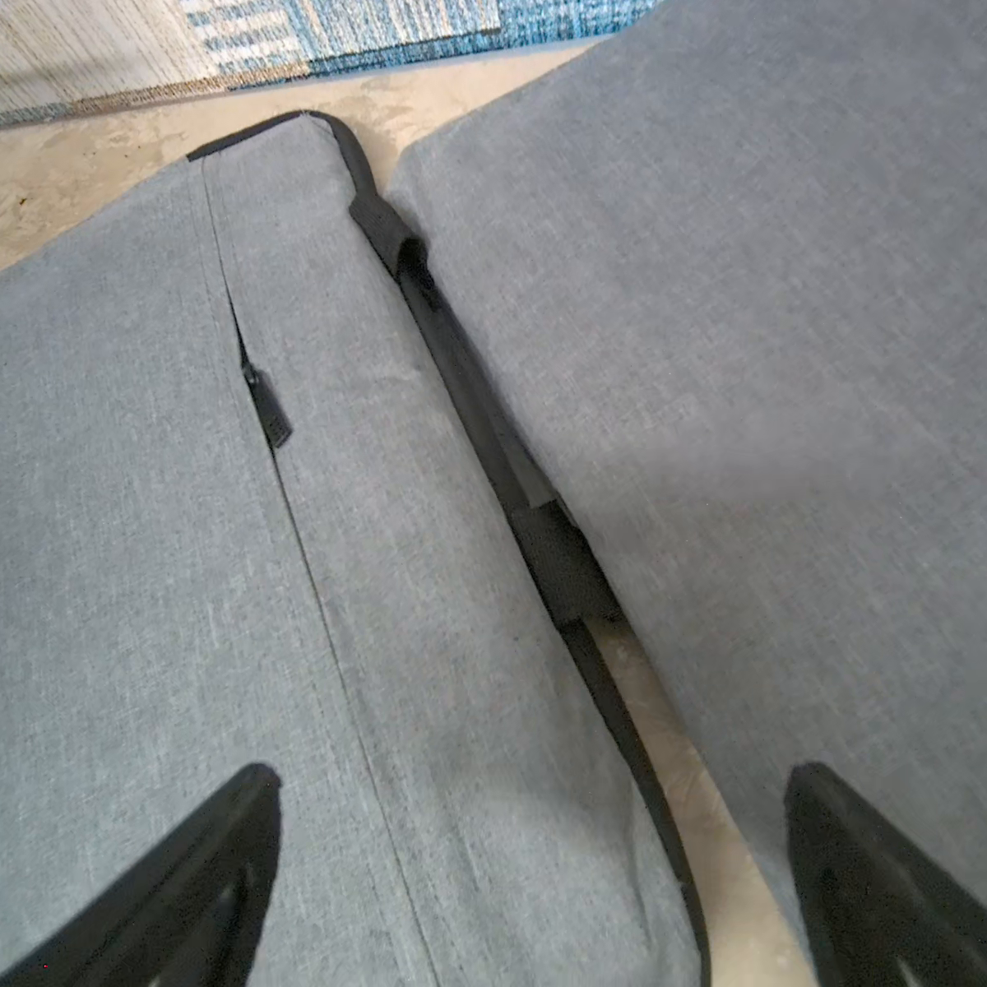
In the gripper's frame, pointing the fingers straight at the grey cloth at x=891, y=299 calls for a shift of 0.110 m right and 0.060 m up.
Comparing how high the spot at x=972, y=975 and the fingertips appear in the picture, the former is lower.
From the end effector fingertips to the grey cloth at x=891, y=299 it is 0.172 m.
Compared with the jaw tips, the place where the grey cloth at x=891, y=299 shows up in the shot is higher.
